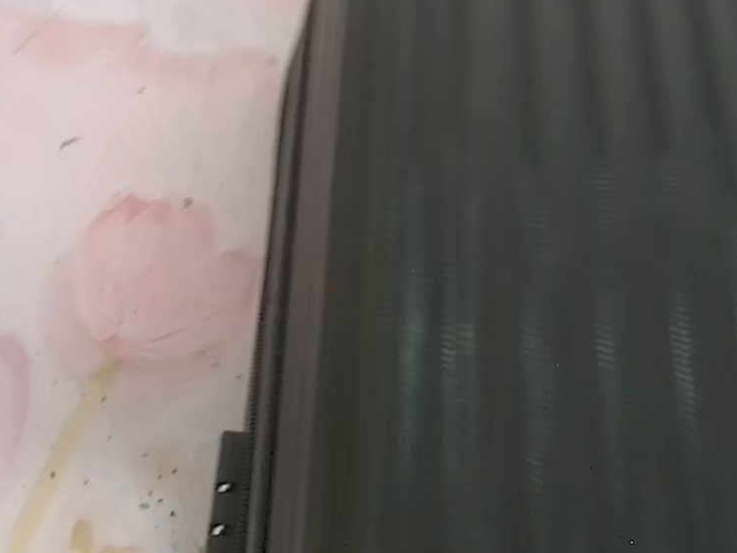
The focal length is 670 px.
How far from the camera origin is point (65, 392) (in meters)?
0.339

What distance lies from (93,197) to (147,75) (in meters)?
0.096

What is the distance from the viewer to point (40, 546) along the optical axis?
0.302 meters

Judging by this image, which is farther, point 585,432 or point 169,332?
point 169,332

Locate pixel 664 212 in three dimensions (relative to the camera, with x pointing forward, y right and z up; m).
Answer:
(0.162, 0.065, 0.012)

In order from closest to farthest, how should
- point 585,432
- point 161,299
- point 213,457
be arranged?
point 585,432 < point 213,457 < point 161,299

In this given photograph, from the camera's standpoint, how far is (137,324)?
36.8 cm

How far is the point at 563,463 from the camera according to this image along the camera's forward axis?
0.130m

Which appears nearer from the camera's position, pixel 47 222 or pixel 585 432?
pixel 585 432

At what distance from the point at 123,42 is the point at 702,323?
41.7cm

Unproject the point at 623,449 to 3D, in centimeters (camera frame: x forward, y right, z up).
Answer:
(13.4, 4.9, -3.2)

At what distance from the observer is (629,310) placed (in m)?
0.148

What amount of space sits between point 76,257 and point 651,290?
0.323 m

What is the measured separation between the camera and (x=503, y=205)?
0.502ft

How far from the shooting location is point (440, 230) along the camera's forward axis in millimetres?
146

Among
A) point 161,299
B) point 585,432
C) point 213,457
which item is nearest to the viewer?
point 585,432

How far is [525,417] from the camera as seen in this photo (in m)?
0.132

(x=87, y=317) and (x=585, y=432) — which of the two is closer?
(x=585, y=432)

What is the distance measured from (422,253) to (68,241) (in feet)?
0.993

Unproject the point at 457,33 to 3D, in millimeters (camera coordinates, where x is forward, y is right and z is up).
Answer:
(174, 20, 54)

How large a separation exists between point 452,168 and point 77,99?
35.1 centimetres

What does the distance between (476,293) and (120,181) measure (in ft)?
1.063

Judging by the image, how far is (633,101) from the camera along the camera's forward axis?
0.177m
